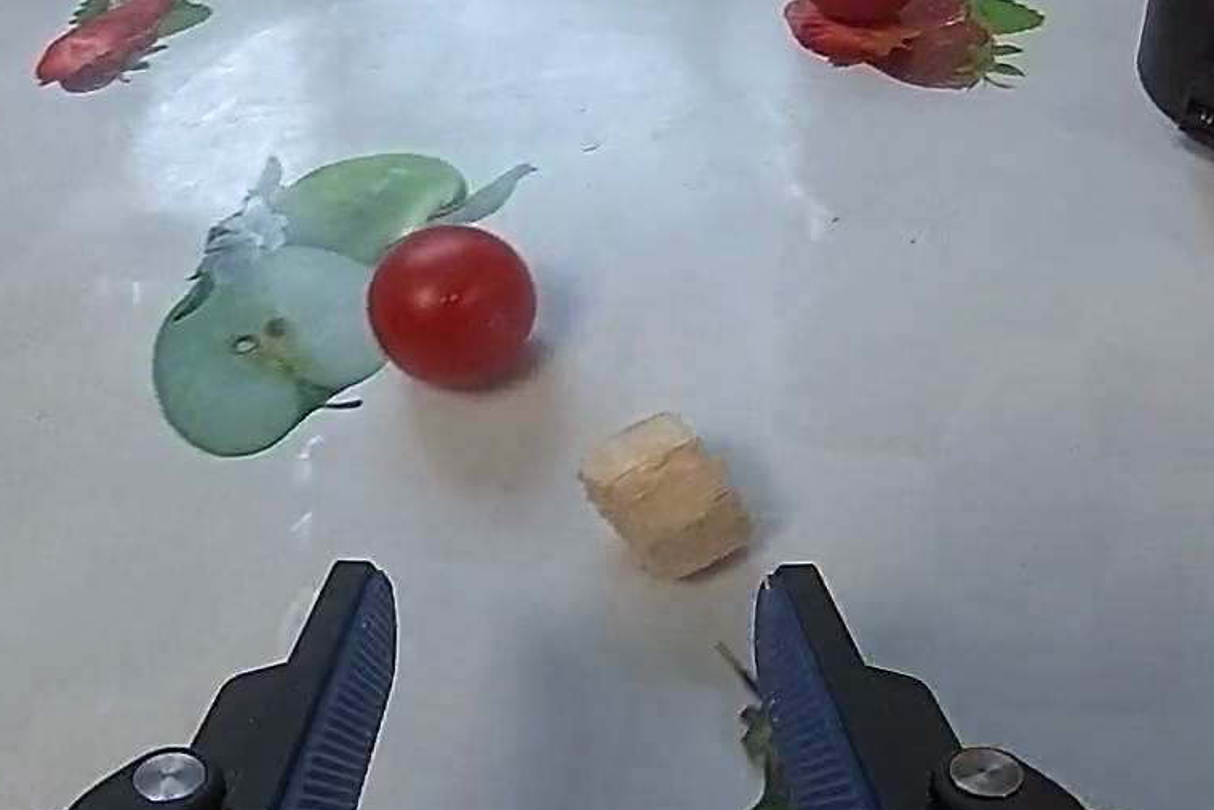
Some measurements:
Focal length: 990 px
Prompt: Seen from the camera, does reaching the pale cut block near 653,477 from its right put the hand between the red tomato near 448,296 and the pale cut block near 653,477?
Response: No

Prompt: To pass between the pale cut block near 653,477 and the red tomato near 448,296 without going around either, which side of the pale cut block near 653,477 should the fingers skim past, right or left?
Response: Left

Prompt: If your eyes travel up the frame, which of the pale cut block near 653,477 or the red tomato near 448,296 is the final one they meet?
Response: The red tomato

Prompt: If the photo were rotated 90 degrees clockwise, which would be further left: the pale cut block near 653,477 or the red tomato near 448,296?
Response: The pale cut block

